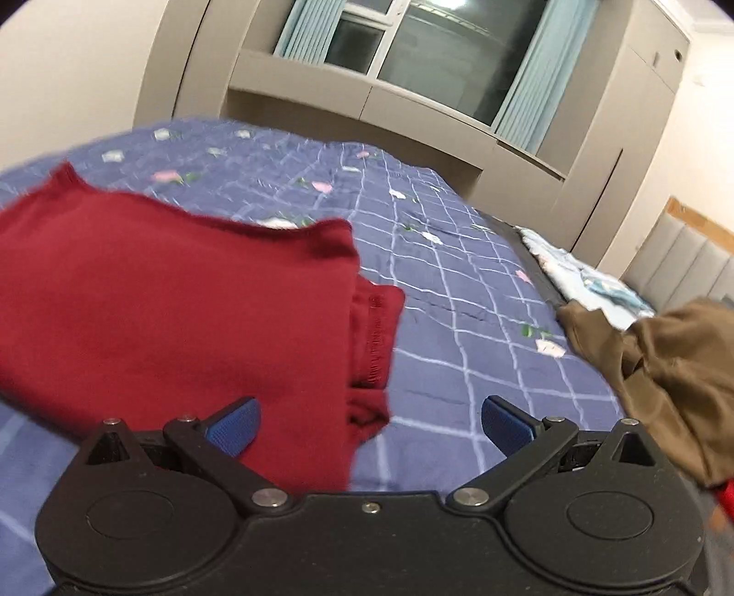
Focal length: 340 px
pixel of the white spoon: Can't see any white spoon
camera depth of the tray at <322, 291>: Not in the image
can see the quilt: Y
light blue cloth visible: Y
